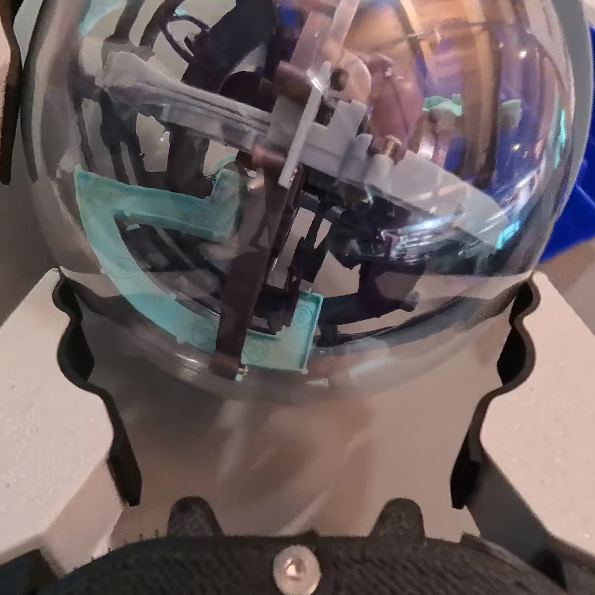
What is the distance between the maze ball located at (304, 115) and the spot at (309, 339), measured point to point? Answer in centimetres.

About 4.5 cm

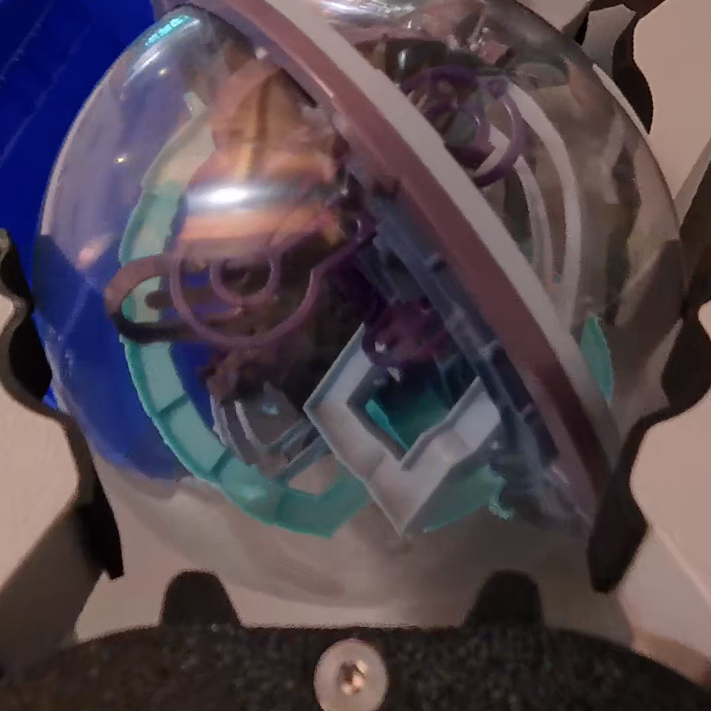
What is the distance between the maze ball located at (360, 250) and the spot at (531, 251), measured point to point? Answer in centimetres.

About 2.8 cm

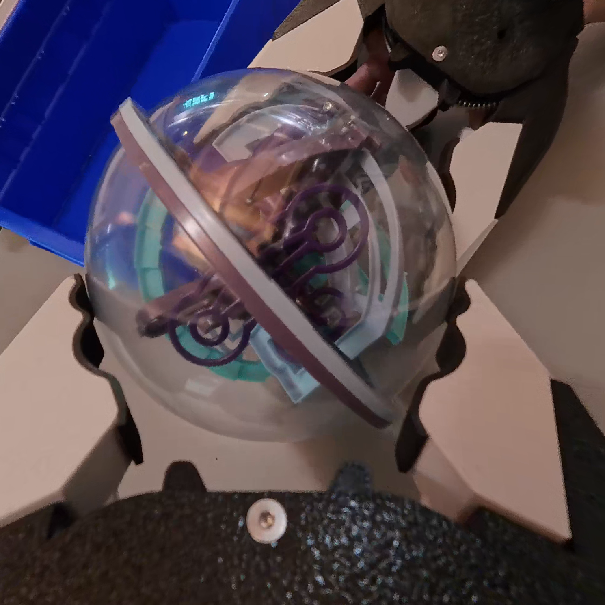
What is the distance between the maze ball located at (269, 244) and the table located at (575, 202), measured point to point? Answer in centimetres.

About 22.6 cm

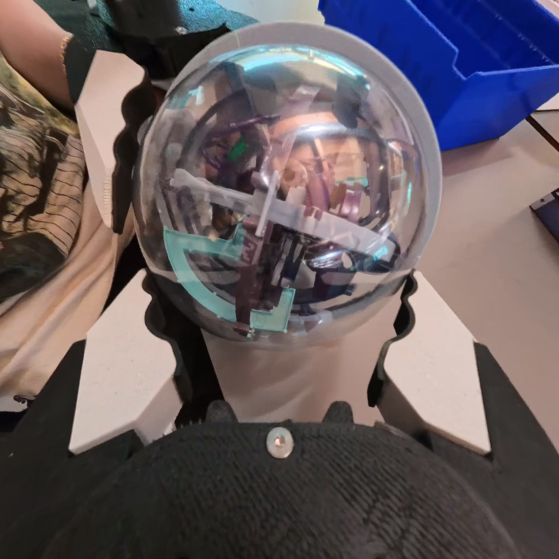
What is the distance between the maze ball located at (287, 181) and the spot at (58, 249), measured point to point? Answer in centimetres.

About 25.6 cm

